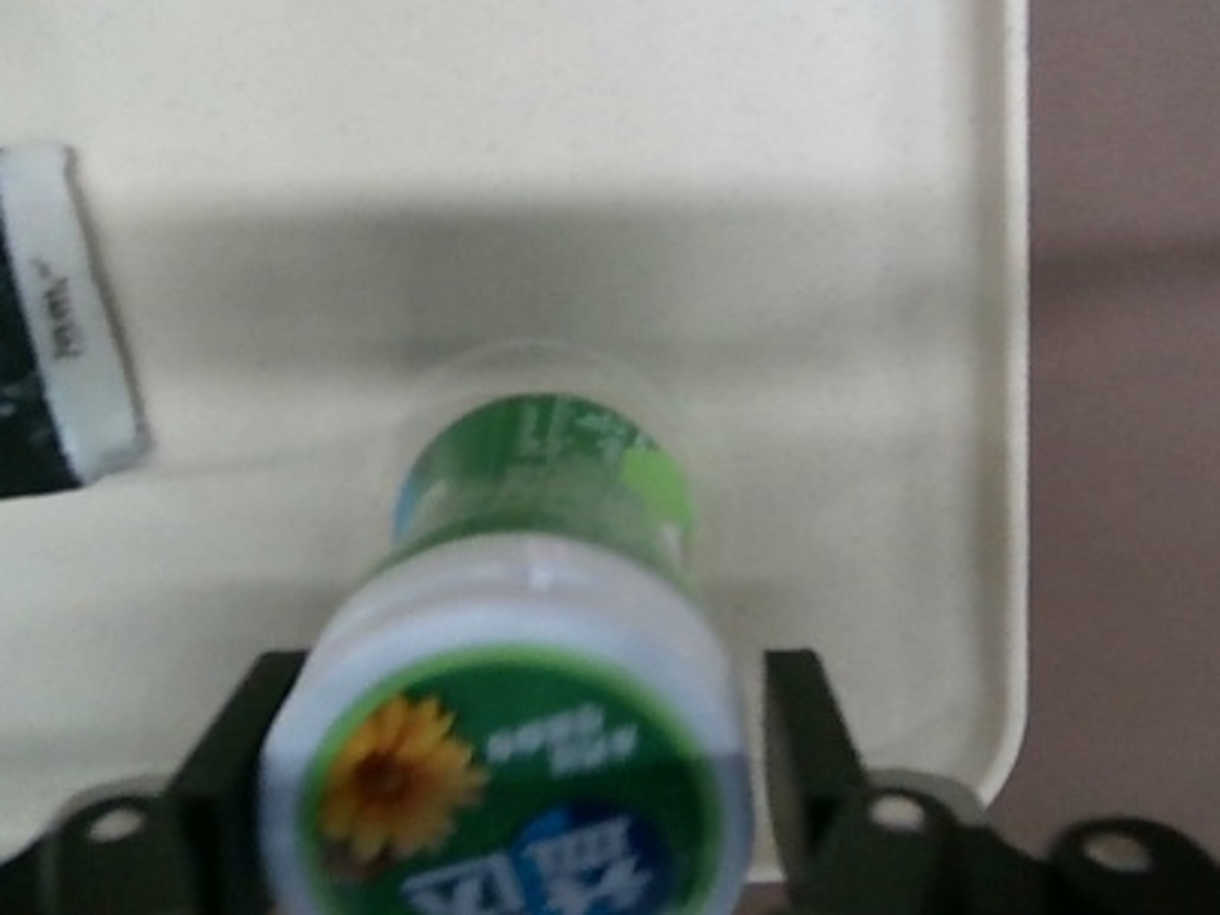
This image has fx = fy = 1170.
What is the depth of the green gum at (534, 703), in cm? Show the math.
Real size: about 4.8 cm
Endpoints: (285, 703), (741, 703)
Size in the image = 741 - 285 = 456 px
Distance from the camera = focal length * real size / size in the image = 1170 * 4.8 / 456 = 12.3 cm
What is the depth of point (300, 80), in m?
0.189
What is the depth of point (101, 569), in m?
0.212
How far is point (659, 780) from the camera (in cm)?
12.1
